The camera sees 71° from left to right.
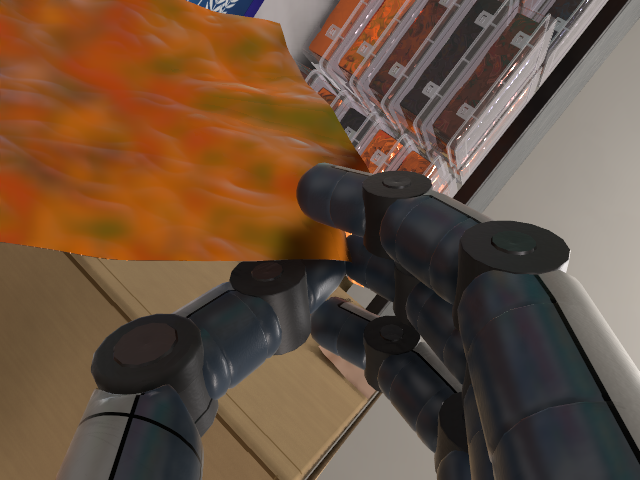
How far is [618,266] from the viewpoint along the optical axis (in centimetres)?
136.5

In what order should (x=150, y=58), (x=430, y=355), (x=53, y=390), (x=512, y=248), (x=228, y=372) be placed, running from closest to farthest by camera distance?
(x=512, y=248) < (x=228, y=372) < (x=430, y=355) < (x=150, y=58) < (x=53, y=390)

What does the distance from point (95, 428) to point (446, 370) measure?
3.15 inches

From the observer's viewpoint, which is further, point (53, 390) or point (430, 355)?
point (53, 390)

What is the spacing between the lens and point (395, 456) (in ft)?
5.089

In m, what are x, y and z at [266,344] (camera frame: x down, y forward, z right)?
(0.024, 0.104, -0.012)

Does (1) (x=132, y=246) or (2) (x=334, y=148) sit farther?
(2) (x=334, y=148)

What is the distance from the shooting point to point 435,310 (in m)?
0.102

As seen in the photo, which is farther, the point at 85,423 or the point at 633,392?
the point at 85,423

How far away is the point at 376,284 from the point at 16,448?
0.297m

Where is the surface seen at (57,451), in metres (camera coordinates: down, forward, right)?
(0.131, 0.278, -0.163)

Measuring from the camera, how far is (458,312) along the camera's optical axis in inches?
2.94

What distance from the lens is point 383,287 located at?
12.0 cm

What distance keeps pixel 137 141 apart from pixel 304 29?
41.4cm

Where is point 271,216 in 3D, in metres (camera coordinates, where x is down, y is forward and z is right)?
(-0.007, 0.124, -0.013)

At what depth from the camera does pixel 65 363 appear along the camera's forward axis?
11.04 inches

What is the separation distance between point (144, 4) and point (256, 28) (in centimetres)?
5.1

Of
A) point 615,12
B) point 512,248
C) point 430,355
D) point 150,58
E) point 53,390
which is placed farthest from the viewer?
point 615,12

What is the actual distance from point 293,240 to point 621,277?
155.4 centimetres

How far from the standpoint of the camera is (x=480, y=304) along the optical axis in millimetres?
67

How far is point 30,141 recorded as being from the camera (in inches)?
3.99

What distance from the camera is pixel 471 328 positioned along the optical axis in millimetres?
67

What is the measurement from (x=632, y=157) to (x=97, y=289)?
1575mm
